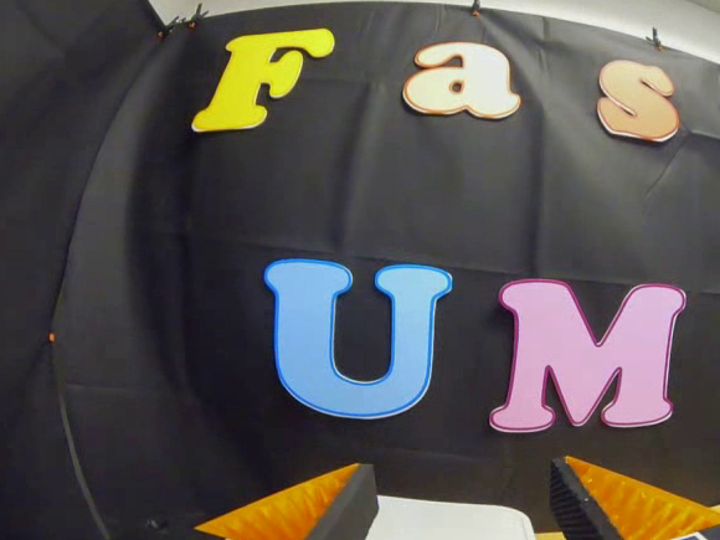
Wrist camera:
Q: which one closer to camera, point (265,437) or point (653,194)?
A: point (653,194)
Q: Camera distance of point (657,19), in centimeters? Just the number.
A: 66
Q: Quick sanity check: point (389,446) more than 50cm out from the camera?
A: Yes.
